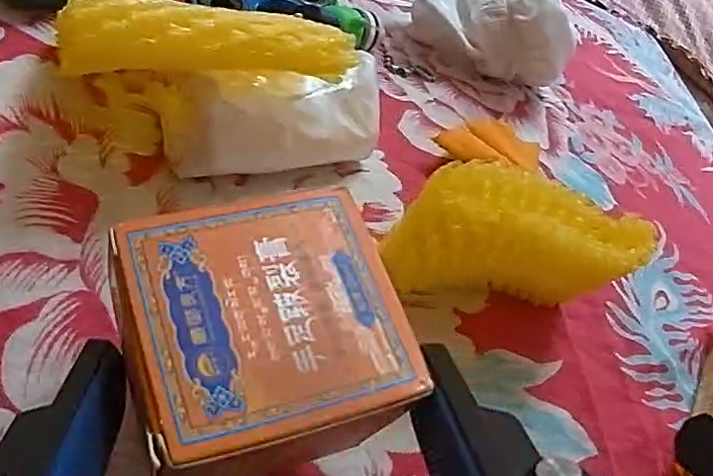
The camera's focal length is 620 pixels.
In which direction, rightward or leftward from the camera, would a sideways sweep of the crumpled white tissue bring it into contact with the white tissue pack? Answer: Leftward.
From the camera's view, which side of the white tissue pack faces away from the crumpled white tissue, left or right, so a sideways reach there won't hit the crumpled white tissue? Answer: Left.
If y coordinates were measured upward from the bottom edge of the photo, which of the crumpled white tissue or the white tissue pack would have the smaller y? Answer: The white tissue pack.
